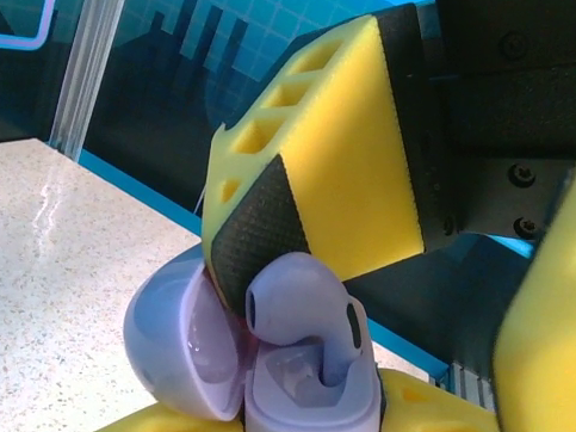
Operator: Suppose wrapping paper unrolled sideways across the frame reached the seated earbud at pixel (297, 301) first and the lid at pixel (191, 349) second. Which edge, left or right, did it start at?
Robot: right
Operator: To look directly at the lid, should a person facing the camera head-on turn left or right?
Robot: right
